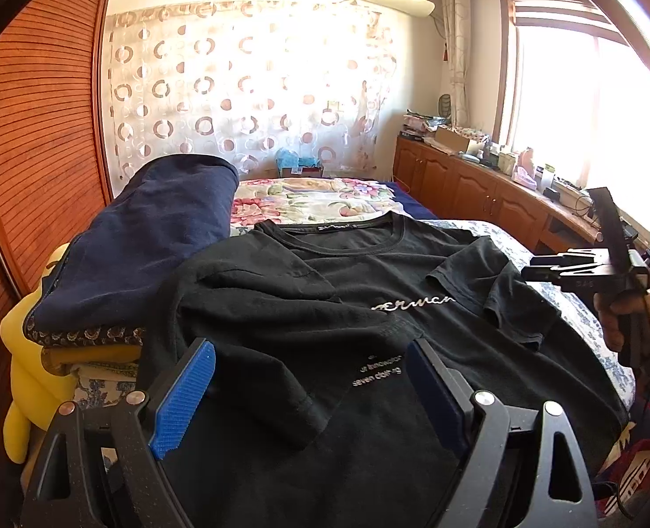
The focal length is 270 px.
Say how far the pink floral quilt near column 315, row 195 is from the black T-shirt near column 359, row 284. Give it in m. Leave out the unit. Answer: 1.00
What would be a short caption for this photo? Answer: Black T-shirt laid out on a bed
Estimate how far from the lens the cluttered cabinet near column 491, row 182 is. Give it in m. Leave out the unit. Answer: 1.28
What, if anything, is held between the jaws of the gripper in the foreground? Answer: Nothing; the jaws are open
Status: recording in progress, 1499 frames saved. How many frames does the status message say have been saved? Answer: The status message says 1499 frames have been saved.
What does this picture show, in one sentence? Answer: A black T-shirt is spread out on a bed in a bright bedroom, with folded fabric to the left, a cluttered wooden cabinet behind, and gripper jaws in the foreground.
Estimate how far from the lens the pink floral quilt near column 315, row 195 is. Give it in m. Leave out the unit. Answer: 1.22
